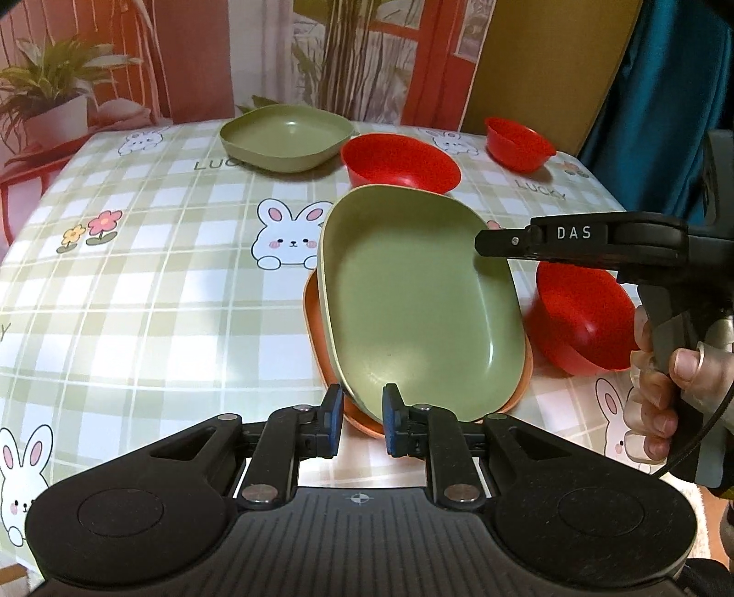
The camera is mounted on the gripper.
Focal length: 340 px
The depth of pixel column 453, row 390 is 7.8in.
Measured point to point, pixel column 453, row 390 and pixel column 480, row 540 are 6.2in apart.
Pixel column 349, row 513 and pixel column 156, row 363 are 7.9in apart.
Looking through the camera, pixel column 156, row 363 is about 8.0in away.
